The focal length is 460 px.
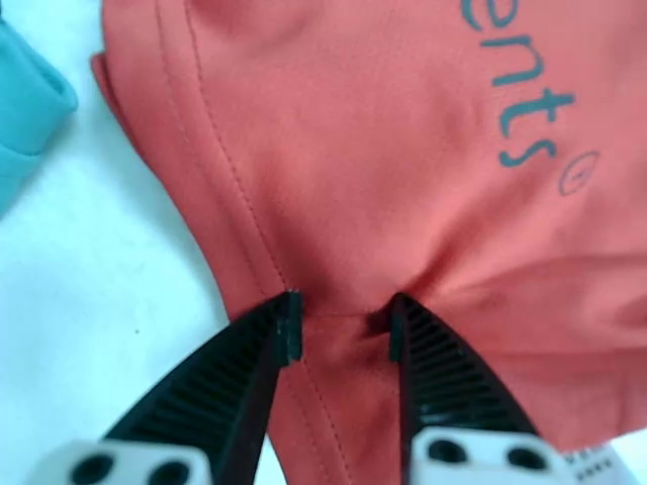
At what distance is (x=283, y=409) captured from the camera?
0.14 metres

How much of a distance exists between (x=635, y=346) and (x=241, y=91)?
0.15 meters

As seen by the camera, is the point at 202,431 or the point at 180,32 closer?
the point at 202,431

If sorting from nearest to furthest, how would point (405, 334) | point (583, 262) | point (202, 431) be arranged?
point (202, 431), point (405, 334), point (583, 262)

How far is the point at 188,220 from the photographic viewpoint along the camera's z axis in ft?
0.41

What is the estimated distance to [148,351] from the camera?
13.7 cm

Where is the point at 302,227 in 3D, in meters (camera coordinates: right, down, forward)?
(-0.003, -0.002, 0.123)

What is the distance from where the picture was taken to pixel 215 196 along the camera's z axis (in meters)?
0.12

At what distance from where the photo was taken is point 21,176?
0.12m

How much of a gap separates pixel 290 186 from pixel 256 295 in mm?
33

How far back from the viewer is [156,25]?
0.379 feet

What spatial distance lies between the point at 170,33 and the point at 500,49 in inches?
3.48

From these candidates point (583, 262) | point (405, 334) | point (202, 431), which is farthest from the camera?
point (583, 262)

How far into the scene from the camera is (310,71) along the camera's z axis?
0.392 feet

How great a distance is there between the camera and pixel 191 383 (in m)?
0.09

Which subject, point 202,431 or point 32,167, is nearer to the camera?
point 202,431

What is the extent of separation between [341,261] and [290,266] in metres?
0.01

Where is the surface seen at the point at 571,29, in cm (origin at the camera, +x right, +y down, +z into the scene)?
(7.2, -5.8, 12.9)

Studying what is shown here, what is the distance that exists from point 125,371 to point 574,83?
15.6 cm

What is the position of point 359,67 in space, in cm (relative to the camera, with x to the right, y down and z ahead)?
(1.2, -4.5, 12.1)

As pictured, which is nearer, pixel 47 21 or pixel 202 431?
pixel 202 431

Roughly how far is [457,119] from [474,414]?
0.259ft

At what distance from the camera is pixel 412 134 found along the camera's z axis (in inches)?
4.97
